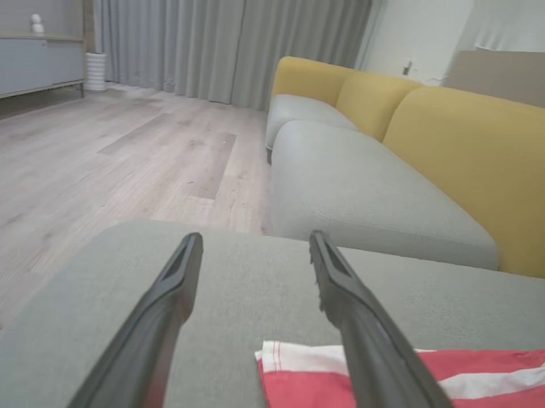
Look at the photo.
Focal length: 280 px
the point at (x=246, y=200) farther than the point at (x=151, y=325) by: 133.2 cm
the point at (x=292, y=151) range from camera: 115.6 cm
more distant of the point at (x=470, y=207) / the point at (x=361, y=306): the point at (x=470, y=207)
